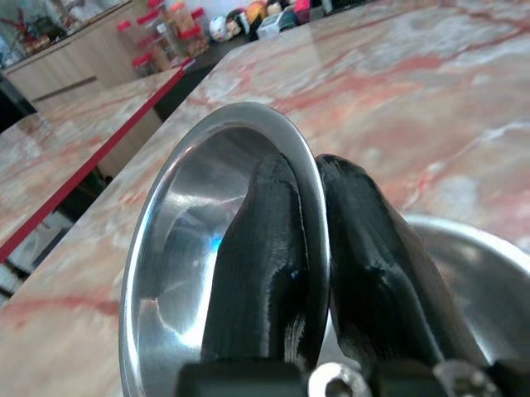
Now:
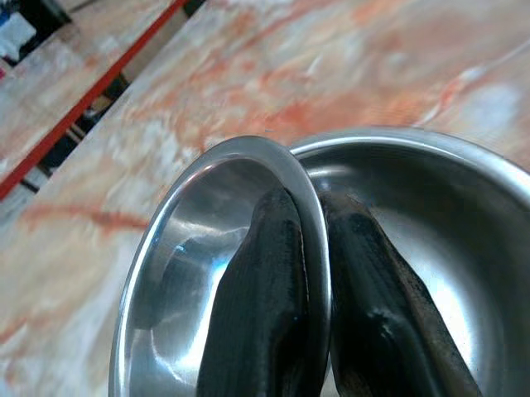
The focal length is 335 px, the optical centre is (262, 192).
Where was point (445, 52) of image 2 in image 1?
[412, 149]
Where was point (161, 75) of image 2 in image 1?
[152, 164]
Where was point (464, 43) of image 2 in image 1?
[425, 143]
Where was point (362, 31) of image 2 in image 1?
[340, 130]
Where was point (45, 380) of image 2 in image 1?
out of view
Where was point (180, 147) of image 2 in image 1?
hidden
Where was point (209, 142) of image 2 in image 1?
hidden
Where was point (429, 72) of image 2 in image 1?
[403, 165]
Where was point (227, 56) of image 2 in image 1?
hidden
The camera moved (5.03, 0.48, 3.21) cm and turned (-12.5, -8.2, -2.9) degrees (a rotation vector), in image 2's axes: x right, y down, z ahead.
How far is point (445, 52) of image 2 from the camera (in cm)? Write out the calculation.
In image 1: (412, 149)
Lens distortion: small
Without the rotation = (412, 149) rotated by (12.5, 8.2, 2.9) degrees = (489, 74)
Disparity in x = 489 - 445 = 44 px
Pixels from centre = 489 - 262 = 227 px
Depth = (focal length * move right - pixels from centre * move ahead) / disparity = (335 * 5.03 - 227 * 3.21) / 44 = (1685.05 - 728.67) / 44 = 956.38 / 44 = 21.7 cm
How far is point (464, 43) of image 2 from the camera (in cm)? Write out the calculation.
In image 1: (425, 143)
Lens distortion: small
Without the rotation = (425, 143) rotated by (12.5, 8.2, 2.9) degrees = (506, 67)
Disparity in x = 506 - 464 = 42 px
Pixels from centre = 506 - 262 = 244 px
Depth = (focal length * move right - pixels from centre * move ahead) / disparity = (335 * 5.03 - 244 * 3.21) / 42 = (1685.05 - 783.24) / 42 = 901.81 / 42 = 21.5 cm
